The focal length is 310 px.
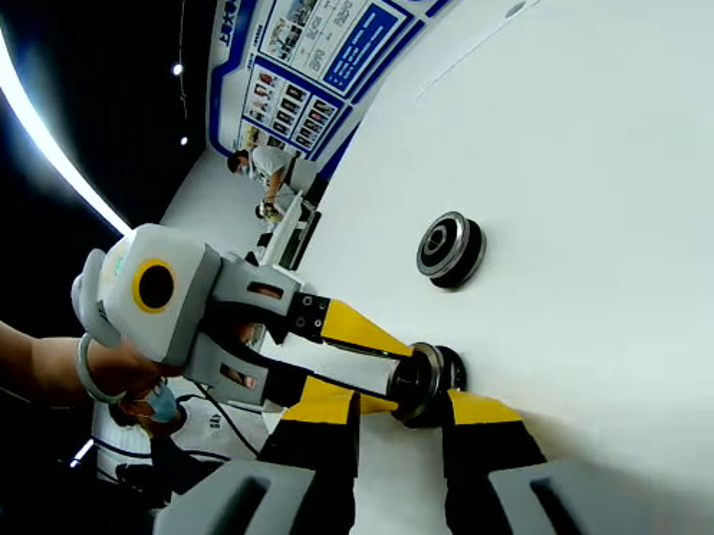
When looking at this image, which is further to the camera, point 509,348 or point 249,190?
point 249,190

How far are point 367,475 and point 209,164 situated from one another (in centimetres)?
487.0

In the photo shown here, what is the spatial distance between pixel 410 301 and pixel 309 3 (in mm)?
2496

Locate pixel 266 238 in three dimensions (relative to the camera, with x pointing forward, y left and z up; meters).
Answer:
(3.090, 0.955, 0.297)

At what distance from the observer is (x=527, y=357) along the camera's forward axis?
0.105 metres

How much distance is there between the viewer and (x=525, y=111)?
0.170 meters

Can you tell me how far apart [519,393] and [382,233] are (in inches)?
8.95

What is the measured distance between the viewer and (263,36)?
79.83 inches

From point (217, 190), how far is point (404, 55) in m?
3.347

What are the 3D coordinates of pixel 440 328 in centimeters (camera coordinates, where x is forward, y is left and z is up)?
(16.5, -4.6, -3.5)

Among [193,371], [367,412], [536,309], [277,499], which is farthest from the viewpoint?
[193,371]

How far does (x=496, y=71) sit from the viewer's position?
23.6 centimetres

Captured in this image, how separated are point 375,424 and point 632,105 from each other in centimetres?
23.6

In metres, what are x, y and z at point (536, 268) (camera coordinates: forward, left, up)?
(0.119, -0.080, -0.001)

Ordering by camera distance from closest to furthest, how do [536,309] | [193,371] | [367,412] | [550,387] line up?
[550,387] → [536,309] → [367,412] → [193,371]

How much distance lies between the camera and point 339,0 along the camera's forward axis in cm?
157.3

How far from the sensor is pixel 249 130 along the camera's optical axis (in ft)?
11.127

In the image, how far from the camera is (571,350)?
0.088m

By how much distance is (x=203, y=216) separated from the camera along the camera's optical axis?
4081 mm

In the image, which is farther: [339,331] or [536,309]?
[339,331]

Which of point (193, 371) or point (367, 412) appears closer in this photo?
point (367, 412)

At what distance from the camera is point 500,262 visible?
14.3 centimetres

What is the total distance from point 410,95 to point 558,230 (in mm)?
500
